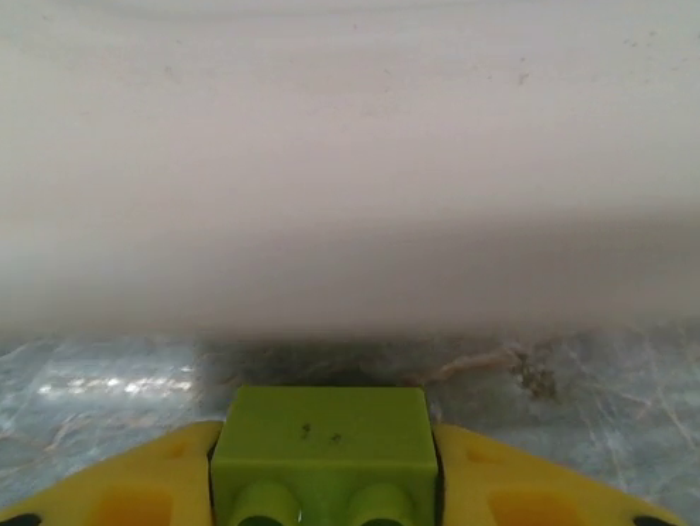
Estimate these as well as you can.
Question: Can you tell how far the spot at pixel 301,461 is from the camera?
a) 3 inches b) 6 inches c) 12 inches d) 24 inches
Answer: a) 3 inches

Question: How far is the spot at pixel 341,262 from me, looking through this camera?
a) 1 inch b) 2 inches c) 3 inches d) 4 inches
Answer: d) 4 inches

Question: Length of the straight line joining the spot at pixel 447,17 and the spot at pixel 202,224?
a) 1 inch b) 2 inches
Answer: b) 2 inches

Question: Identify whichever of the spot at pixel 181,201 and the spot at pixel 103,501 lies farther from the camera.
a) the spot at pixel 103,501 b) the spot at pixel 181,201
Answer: b) the spot at pixel 181,201

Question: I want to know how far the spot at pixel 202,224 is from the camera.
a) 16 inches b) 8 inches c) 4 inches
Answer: c) 4 inches

